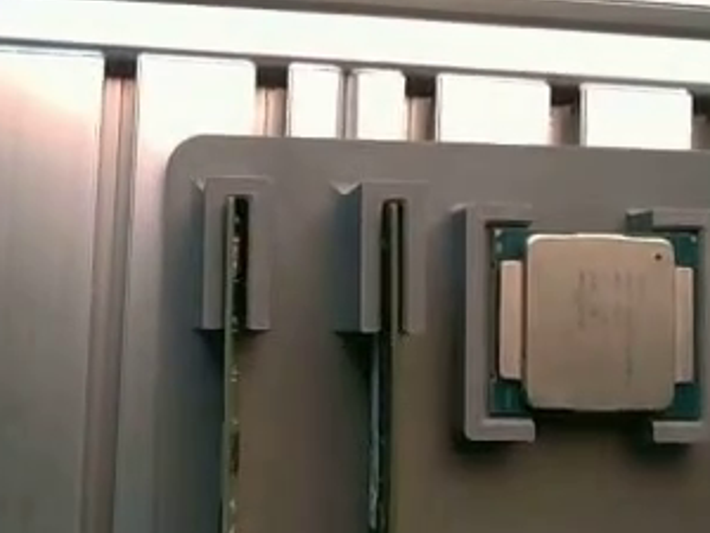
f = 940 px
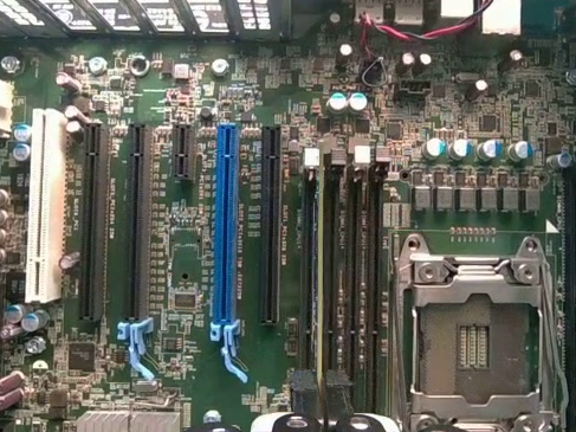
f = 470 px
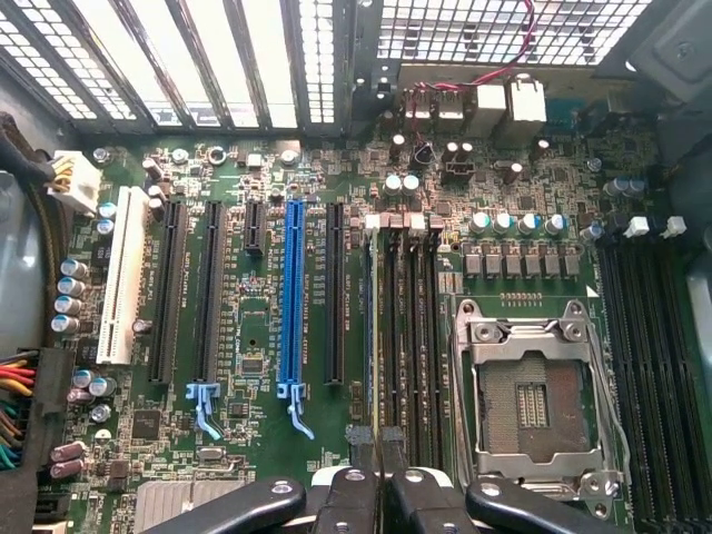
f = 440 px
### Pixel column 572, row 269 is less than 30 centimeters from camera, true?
yes

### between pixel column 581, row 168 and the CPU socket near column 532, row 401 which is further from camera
pixel column 581, row 168

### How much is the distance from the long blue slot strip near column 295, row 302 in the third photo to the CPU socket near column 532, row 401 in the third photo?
12.5 centimeters

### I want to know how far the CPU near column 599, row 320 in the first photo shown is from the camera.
23.6 centimeters

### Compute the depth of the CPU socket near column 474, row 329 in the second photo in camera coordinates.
21.6 centimeters

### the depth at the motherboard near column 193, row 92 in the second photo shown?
22.1 centimeters

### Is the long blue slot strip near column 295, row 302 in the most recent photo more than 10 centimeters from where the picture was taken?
yes

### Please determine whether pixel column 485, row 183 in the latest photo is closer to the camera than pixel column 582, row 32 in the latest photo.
no

